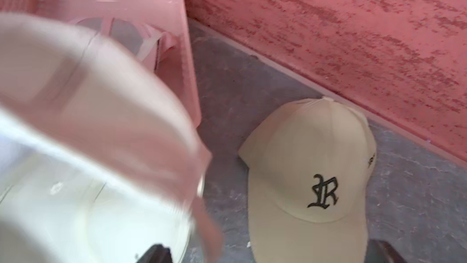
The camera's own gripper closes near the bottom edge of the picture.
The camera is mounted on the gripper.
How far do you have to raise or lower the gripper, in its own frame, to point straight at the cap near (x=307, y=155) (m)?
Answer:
0.148m down
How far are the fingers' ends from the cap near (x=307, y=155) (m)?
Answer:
0.288m
